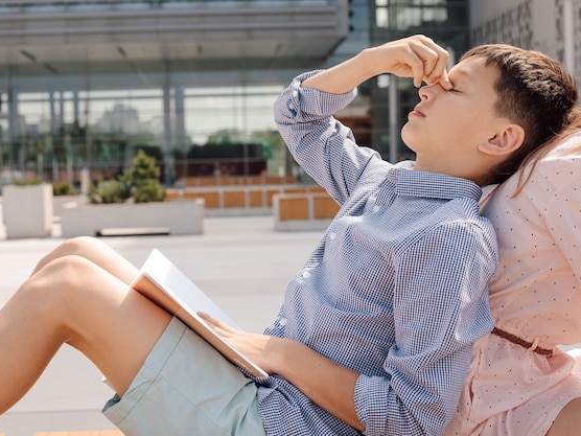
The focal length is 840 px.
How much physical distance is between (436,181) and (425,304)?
0.41 m

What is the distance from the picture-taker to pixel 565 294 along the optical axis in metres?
2.21

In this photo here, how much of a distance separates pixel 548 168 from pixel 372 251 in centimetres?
49

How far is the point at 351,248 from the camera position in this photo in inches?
91.7

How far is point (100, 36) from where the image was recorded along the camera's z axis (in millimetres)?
27550

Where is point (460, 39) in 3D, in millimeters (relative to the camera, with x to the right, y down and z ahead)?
(6379, -6714, 31769)

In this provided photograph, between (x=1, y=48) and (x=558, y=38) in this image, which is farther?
(x=1, y=48)

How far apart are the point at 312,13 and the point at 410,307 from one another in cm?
2613

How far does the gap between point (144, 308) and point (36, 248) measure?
12473 millimetres

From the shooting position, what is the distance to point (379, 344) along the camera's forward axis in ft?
7.43

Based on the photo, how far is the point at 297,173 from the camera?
30849mm

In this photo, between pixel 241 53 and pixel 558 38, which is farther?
pixel 241 53

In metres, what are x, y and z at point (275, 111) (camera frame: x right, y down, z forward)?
(-0.05, -0.38, 3.01)

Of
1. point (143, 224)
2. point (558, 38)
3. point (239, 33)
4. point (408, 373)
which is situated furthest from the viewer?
point (239, 33)

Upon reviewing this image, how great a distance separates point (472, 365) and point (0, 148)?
32.6 metres

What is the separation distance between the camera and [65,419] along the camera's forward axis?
3931mm

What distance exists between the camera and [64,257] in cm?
227

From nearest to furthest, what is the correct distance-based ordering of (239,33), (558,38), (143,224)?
1. (143,224)
2. (558,38)
3. (239,33)

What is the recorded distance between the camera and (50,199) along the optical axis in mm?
18125

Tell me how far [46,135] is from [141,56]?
15.7 ft

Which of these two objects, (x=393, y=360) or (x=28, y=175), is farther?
(x=28, y=175)

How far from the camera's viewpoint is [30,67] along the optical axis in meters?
32.1

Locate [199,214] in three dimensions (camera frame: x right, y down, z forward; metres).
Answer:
(-1.79, -0.06, 16.48)
